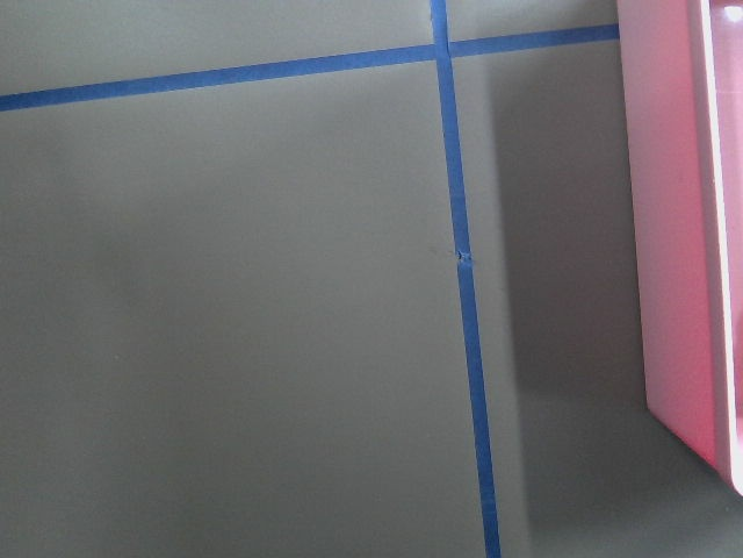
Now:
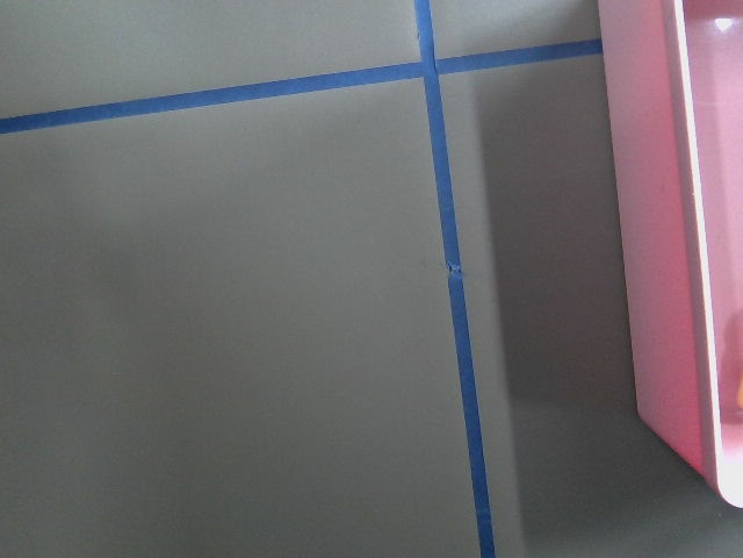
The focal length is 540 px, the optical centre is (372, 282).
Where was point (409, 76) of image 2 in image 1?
[421, 58]
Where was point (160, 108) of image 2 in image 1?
[166, 87]
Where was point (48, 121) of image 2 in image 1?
[51, 99]
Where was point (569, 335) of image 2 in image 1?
[579, 325]
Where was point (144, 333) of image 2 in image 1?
[148, 316]
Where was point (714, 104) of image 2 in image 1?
[732, 92]
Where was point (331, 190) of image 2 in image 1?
[340, 174]
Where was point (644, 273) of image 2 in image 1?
[658, 263]
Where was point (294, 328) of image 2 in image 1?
[300, 314]
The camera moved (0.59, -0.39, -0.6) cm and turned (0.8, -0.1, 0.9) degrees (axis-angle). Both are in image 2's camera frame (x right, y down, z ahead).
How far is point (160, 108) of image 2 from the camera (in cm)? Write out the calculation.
In image 1: (166, 87)
Lens distortion: small
With the camera's turn undone = (166, 87) rotated by (-0.8, 0.1, -0.9) degrees = (165, 99)
Disparity in y = 99 - 108 = -9 px, too small to triangulate
Depth ≈ 36.0 cm
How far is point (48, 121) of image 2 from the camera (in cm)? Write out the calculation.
In image 1: (51, 99)
Lens distortion: small
With the camera's turn undone = (51, 99) rotated by (-0.8, 0.1, -0.9) degrees = (51, 113)
Disparity in y = 113 - 121 = -8 px, too small to triangulate
Depth ≈ 36.1 cm
